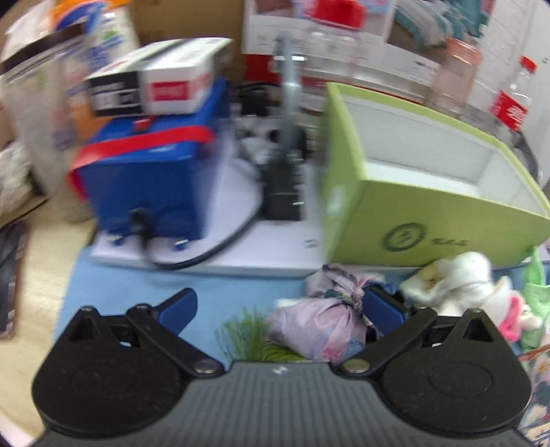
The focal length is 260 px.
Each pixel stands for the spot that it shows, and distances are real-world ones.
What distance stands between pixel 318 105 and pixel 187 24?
0.240 metres

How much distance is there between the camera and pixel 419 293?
19.5 centimetres

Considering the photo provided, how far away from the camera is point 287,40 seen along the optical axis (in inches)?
8.88

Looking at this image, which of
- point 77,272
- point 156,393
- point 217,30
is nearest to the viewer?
point 156,393

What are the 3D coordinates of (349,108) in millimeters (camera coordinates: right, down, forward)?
(74, -134, 255)

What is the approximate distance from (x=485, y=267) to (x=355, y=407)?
0.171 metres

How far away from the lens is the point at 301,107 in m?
0.276

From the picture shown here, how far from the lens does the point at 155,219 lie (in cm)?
18.4

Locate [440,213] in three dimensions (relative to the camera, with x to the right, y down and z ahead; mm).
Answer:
(115, -12, 161)

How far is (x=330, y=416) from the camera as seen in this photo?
0.042 m

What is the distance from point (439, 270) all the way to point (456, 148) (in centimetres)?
19.6

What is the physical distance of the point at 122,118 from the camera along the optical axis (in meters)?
0.171

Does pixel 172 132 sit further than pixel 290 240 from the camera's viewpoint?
No

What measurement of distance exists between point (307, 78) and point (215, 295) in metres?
0.242

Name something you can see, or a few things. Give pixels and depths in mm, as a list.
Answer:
- green open box (430,220): 167 mm
- blue case (151,179): 155 mm
- white carton (165,89): 158 mm
- white plush toy (461,285): 148 mm

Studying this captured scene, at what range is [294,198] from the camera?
0.211 meters

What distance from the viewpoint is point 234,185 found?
0.251 metres

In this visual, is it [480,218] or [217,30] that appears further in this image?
[217,30]
